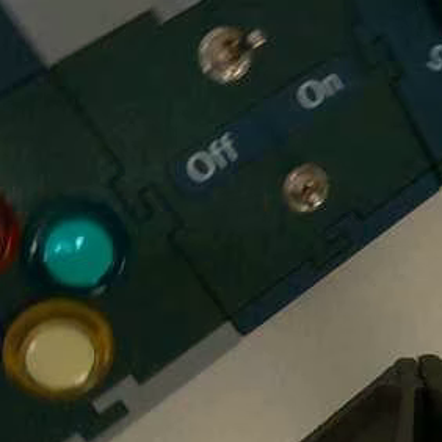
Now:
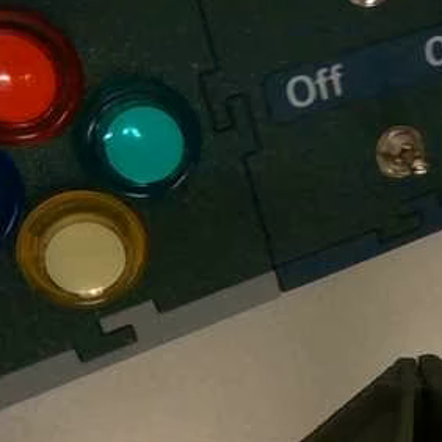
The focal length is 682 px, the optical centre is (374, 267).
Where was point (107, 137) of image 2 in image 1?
[46, 255]
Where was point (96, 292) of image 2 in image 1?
[80, 381]
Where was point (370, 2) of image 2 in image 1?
[235, 75]
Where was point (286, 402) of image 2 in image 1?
[307, 427]
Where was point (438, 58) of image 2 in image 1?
[313, 100]
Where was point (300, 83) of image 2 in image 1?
[198, 160]
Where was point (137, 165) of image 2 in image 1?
[78, 269]
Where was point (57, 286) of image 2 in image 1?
[46, 385]
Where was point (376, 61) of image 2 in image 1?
[259, 121]
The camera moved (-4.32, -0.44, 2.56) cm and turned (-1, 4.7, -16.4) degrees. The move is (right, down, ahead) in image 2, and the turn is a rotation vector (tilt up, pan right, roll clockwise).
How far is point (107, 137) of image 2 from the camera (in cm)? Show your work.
Same point in image 1: (46, 255)
Lens distortion: small
Corrected for the turn = (46, 255) rotated by (1, -4.7, 16.4) degrees = (-6, 138)
Parallax in x = -6 − 107 = -113 px
Pixels from centre = -6 − 374 = -380 px
Depth = (focal length × move right − pixels from centre × move ahead) ÷ parallax = (682 × (-4.32) − (-380) × 2.56) ÷ (-113) = (-2946.24 − (-972.8)) ÷ (-113) = -1973.44 ÷ (-113) = 17.5 cm
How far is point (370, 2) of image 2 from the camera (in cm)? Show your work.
Same point in image 1: (235, 75)
Lens distortion: small
Corrected for the turn = (235, 75) rotated by (1, -4.7, 16.4) degrees = (239, 19)
Parallax in x = 239 − 370 = -131 px
Pixels from centre = 239 − 374 = -135 px
Depth = (focal length × move right − pixels from centre × move ahead) ÷ parallax = (682 × (-4.32) − (-135) × 2.56) ÷ (-131) = (-2946.24 − (-345.6)) ÷ (-131) = -2600.64 ÷ (-131) = 19.9 cm
